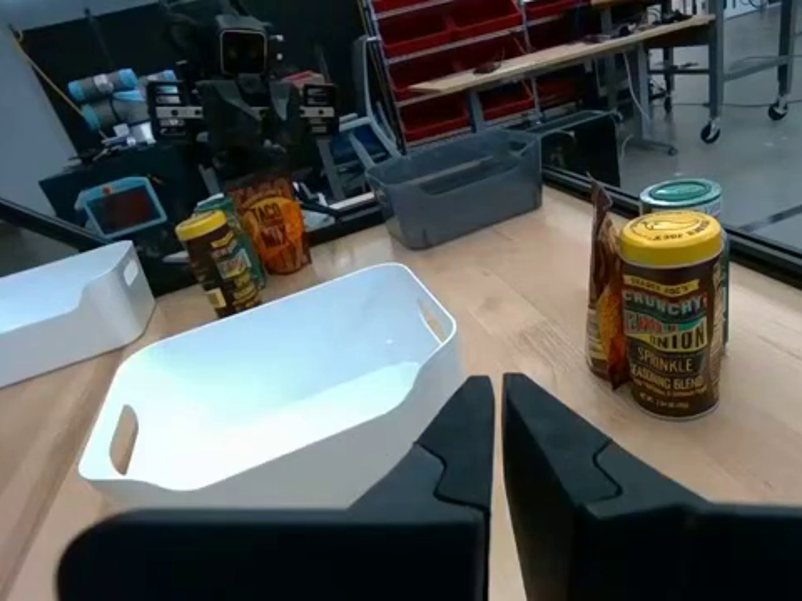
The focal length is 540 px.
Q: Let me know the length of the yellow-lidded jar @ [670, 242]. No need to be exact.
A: 11 centimetres
